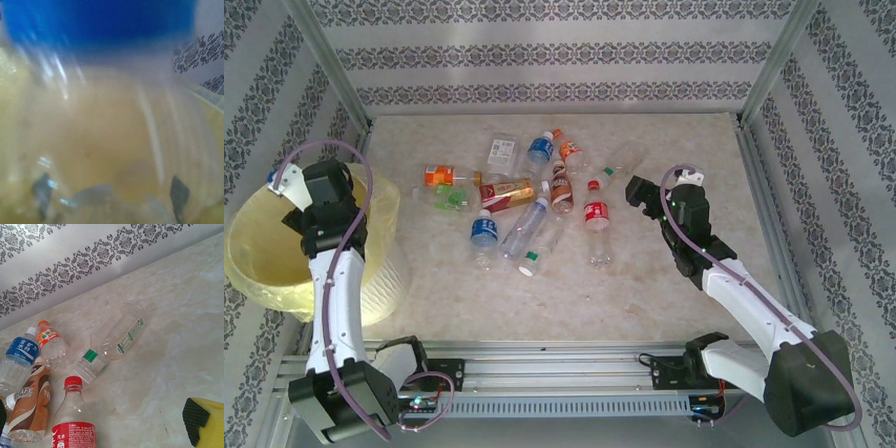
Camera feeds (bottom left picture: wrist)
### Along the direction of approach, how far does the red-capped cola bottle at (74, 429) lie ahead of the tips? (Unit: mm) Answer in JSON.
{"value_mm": 93}

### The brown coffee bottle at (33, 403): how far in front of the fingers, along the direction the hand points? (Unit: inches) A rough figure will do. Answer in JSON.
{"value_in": 6}

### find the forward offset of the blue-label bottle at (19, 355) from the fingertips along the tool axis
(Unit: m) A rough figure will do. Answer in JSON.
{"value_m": 0.28}

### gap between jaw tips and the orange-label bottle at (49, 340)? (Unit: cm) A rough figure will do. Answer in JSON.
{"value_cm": 30}

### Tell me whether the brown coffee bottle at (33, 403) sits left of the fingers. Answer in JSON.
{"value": true}

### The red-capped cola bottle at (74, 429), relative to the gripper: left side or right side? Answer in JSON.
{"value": "left"}

